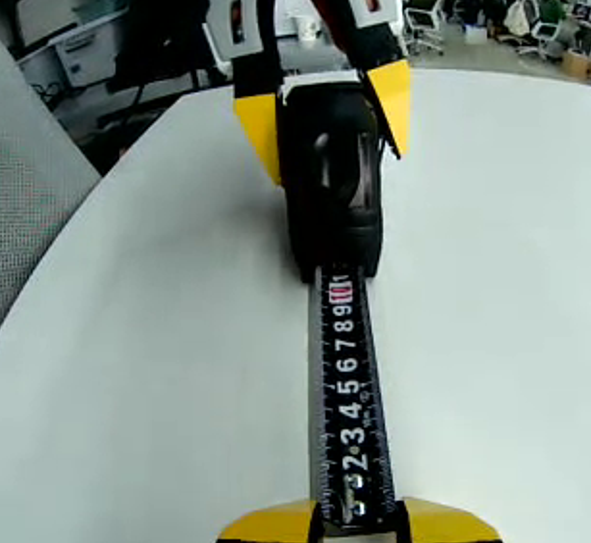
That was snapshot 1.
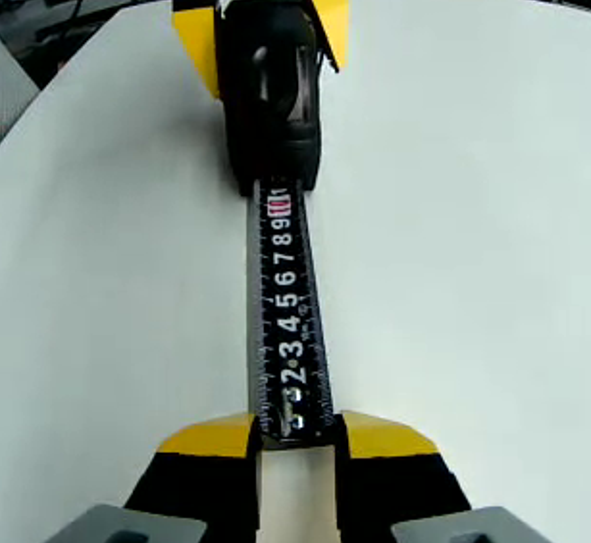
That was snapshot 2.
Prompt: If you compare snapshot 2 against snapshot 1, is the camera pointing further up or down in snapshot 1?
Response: Up

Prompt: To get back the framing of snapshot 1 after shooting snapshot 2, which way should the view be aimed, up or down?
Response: Up

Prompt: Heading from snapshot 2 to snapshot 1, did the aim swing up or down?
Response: Up

